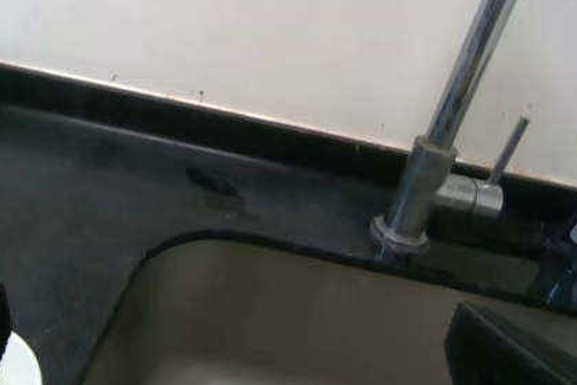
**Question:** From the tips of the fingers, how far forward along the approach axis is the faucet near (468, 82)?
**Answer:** 26.5 cm

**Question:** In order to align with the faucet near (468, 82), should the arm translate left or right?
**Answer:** right

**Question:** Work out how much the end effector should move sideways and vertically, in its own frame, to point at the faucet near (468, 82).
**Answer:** 17.8 cm to the right and 3.8 cm down

